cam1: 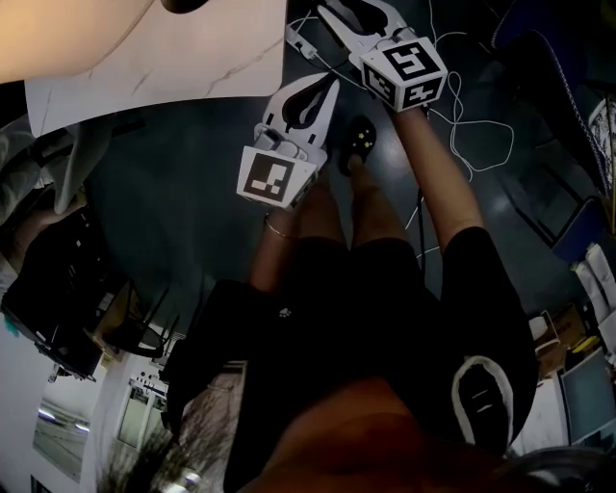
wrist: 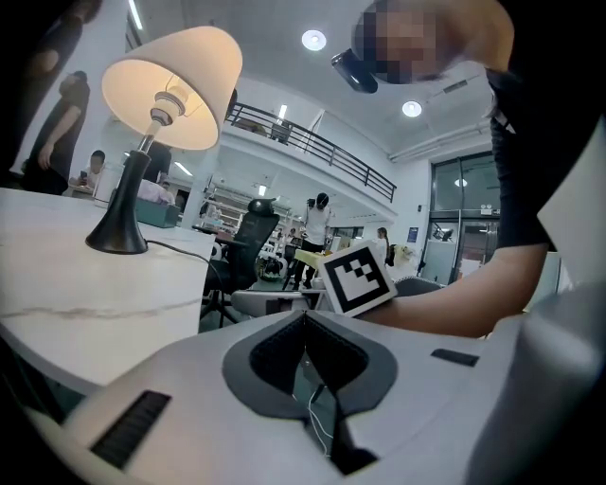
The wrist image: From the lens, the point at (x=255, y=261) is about 1.09 m away.
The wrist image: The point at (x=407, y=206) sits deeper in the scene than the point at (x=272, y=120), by 0.87 m.
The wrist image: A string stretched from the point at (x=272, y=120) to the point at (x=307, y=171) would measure 1.74 m.
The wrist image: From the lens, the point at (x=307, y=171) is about 3.06 m away.
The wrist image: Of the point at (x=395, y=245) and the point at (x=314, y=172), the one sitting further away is the point at (x=395, y=245).
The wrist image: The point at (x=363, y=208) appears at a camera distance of 4.11 m.
